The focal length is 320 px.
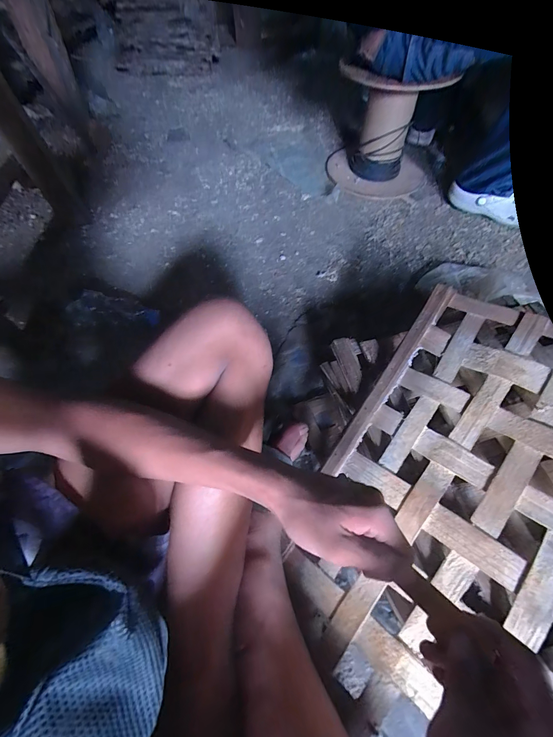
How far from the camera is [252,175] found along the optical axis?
3.174 ft

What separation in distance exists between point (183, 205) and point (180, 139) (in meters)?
0.336

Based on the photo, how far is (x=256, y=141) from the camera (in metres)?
1.115

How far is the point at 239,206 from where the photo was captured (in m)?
0.895

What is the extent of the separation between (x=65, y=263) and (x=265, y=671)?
2.798 ft

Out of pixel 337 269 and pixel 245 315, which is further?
pixel 337 269

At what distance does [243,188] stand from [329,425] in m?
0.751

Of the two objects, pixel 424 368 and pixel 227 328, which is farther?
pixel 424 368

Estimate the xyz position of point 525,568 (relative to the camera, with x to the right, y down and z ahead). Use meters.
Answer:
(0.256, 0.206, 0.332)

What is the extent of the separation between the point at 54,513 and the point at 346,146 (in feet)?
4.010

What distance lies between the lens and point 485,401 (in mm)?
412

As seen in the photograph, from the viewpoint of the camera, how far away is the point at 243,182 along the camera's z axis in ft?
3.131

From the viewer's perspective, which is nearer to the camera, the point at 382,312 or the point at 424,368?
the point at 424,368

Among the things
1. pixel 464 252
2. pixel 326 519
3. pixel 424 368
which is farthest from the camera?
pixel 464 252

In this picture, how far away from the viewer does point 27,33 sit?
2.634 feet

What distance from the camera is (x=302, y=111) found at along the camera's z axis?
3.844ft

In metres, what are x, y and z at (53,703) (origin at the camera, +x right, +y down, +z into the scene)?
(-0.135, 0.202, 0.196)

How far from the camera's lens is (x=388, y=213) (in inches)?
35.20

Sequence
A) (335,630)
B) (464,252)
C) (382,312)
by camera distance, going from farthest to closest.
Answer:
(464,252) > (382,312) > (335,630)

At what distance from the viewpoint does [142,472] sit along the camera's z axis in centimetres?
31.5

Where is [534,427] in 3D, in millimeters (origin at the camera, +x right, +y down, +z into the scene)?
(304, 69, 381)

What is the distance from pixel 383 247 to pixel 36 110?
3.840 feet

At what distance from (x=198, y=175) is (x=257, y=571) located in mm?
1053
